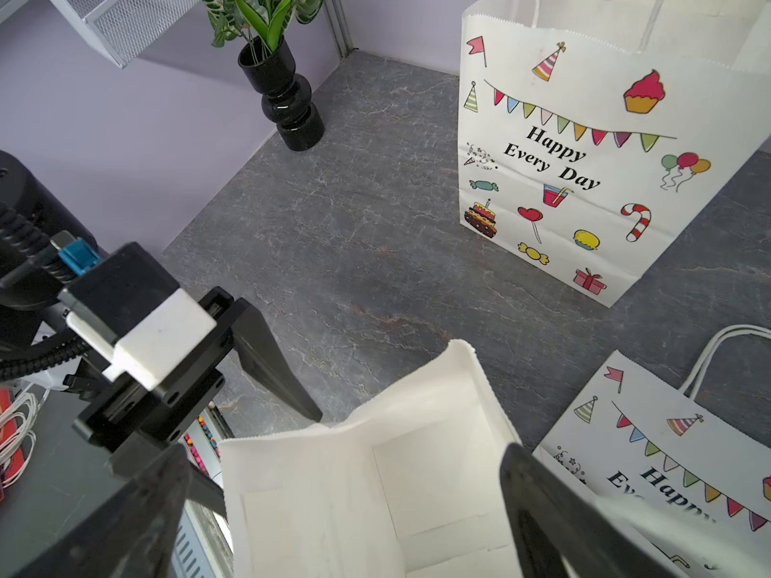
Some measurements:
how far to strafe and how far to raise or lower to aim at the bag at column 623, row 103 18.9cm right, 9.1cm up.
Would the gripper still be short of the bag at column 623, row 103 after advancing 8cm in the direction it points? Yes.
